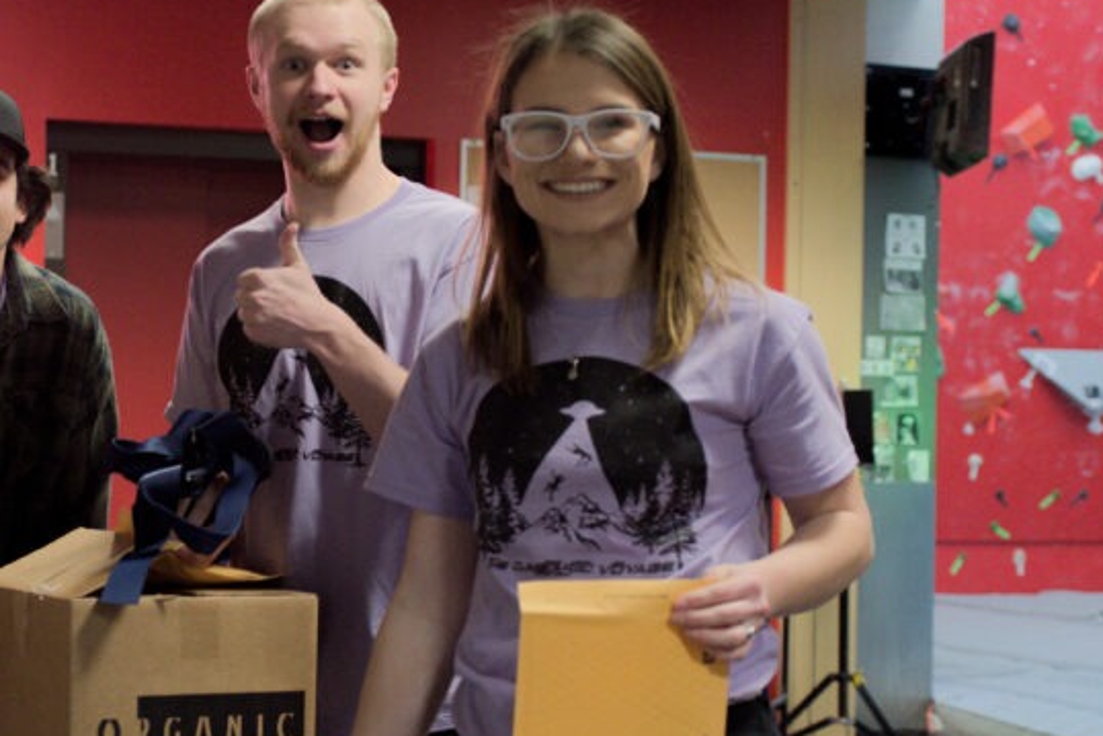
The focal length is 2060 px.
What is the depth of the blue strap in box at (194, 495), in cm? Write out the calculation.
Endpoints: (244, 418), (102, 603)
Real span ~ 24.6 cm
Span in the image = sqrt((244 - 102)**2 + (603 - 418)**2) = 233 px
Distance = focal length * real span / span in the image = 2060 * 24.6 / 233 = 217.5 cm
